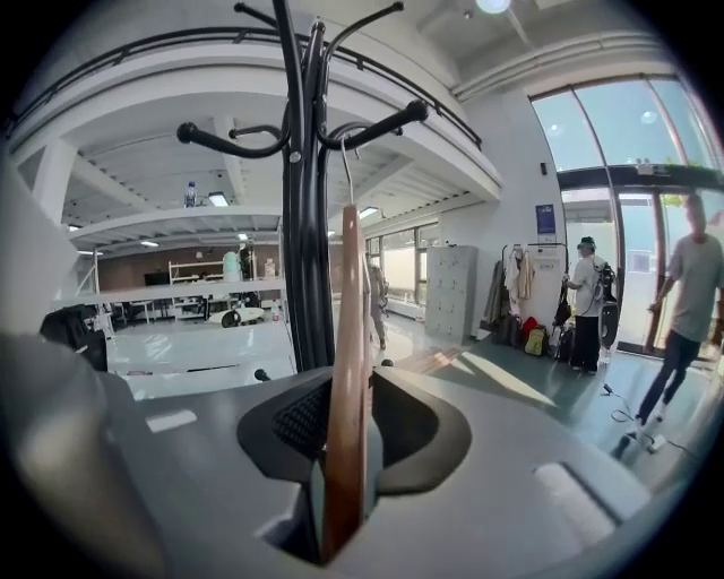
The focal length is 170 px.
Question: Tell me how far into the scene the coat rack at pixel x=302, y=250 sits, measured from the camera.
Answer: 0.17 m

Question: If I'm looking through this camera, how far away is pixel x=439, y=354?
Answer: 2.29 m

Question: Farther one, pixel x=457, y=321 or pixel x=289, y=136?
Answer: Pixel x=457, y=321

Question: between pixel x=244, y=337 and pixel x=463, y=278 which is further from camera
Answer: Pixel x=463, y=278

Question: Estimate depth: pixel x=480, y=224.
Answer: 2.65 m

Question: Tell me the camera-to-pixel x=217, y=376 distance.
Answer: 1.08 m

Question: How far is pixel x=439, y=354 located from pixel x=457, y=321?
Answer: 0.86 m

